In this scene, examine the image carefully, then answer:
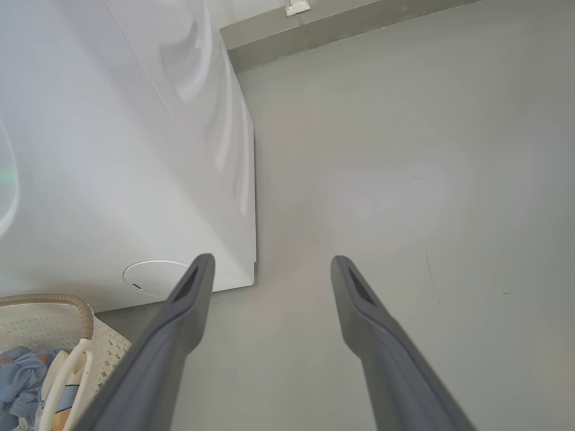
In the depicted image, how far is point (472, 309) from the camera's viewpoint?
0.340 m

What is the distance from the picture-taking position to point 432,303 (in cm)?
35.5

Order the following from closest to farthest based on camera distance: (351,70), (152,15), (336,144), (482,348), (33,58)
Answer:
(33,58)
(152,15)
(482,348)
(336,144)
(351,70)

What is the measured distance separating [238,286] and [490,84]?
584 mm

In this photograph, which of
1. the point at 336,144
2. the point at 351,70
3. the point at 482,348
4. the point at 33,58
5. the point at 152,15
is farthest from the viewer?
the point at 351,70

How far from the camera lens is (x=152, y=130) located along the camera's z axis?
21.3cm

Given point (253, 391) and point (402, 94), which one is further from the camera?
point (402, 94)

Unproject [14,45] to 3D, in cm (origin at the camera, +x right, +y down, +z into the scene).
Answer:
(-15.6, -9.8, 14.9)

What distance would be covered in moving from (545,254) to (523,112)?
272 millimetres

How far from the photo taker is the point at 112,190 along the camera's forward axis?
9.48 inches

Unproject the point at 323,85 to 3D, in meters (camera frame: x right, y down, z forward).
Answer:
(0.086, -0.313, 0.715)

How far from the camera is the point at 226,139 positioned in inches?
15.78

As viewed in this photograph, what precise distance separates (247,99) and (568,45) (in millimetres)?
677

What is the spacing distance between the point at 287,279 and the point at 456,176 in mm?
292

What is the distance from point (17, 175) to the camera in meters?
0.218

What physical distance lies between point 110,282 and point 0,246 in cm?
12.3

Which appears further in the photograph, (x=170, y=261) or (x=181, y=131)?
(x=170, y=261)

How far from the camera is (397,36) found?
2.551 feet

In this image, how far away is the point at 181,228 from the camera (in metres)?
0.289

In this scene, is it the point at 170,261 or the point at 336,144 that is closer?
the point at 170,261

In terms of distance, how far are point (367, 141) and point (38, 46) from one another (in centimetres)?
49.5

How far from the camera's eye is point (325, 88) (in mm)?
703

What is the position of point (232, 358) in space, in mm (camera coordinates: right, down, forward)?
(-70, 181, 368)
